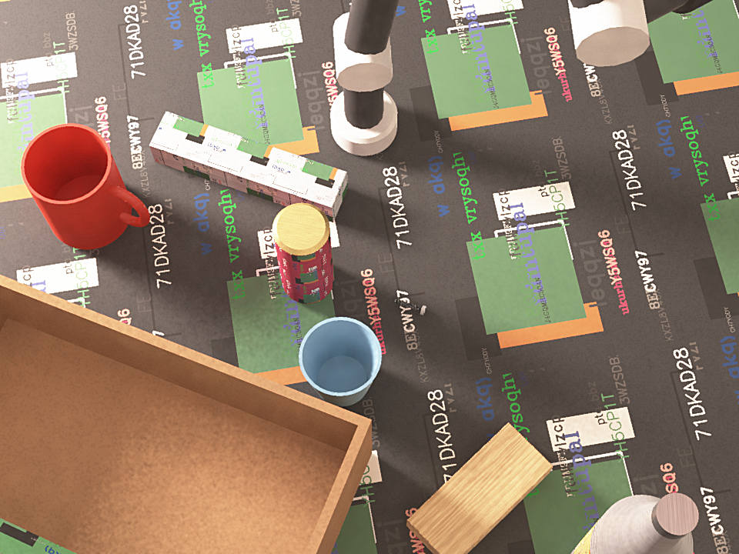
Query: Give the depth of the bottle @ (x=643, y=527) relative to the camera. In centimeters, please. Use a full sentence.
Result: The range from the camera to the bottle @ (x=643, y=527) is 93 cm.
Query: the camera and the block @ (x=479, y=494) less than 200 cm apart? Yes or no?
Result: yes
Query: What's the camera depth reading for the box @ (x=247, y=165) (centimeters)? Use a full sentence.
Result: The depth of the box @ (x=247, y=165) is 129 cm.
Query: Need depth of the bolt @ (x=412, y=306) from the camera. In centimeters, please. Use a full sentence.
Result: In this image, the depth of the bolt @ (x=412, y=306) is roughly 126 cm.
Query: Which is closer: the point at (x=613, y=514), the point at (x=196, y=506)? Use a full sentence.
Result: For the point at (x=613, y=514) versus the point at (x=196, y=506), closer to the camera is the point at (x=613, y=514).
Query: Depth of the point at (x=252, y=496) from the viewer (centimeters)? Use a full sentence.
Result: The point at (x=252, y=496) sits 120 cm from the camera.
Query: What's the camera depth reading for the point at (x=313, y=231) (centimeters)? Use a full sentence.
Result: Seen from the camera, the point at (x=313, y=231) lies at a depth of 116 cm.
